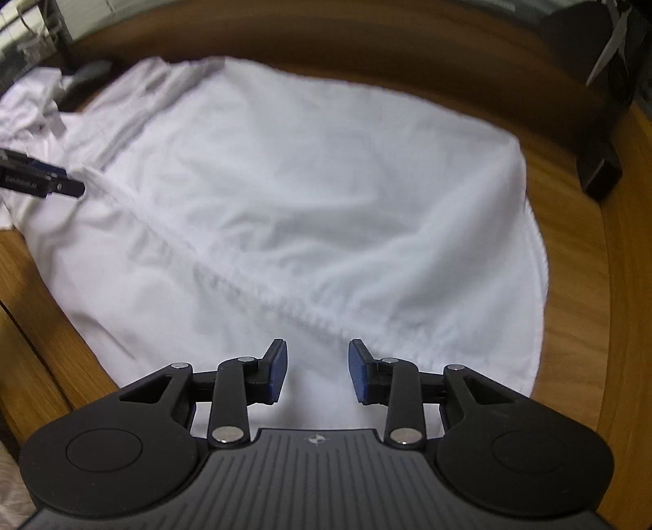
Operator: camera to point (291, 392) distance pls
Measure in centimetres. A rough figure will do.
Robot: about 16 cm
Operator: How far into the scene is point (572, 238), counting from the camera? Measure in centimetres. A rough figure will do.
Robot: about 20 cm
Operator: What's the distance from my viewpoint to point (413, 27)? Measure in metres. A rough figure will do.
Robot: about 0.24 m
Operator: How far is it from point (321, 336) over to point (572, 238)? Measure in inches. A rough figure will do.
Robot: about 10 in
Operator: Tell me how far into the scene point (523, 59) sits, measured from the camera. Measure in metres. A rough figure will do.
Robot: about 0.20 m
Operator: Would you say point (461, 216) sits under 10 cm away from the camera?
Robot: no
